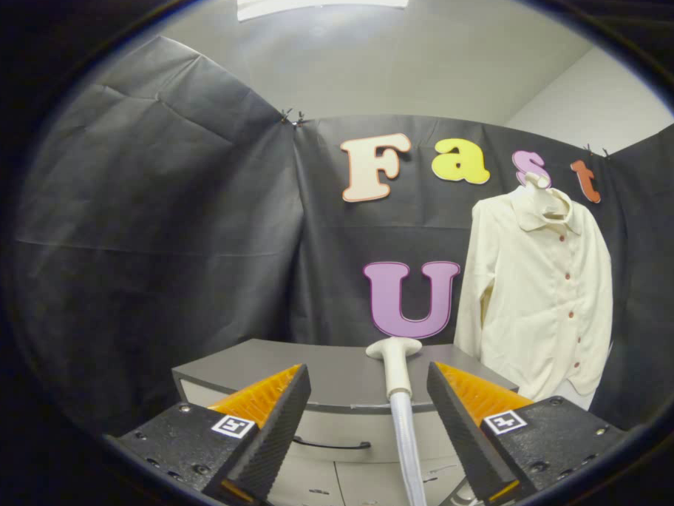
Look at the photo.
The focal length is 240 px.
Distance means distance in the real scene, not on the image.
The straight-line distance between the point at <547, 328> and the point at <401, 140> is 34.4 in.
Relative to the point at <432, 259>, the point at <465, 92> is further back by 35.9 in.
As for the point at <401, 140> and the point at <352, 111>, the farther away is the point at <352, 111>.
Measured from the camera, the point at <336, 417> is 9.2 in away.
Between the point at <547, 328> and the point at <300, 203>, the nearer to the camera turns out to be the point at <547, 328>.
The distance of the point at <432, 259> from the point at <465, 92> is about 90.7 in.
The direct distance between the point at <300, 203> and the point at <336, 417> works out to 29.0 in.
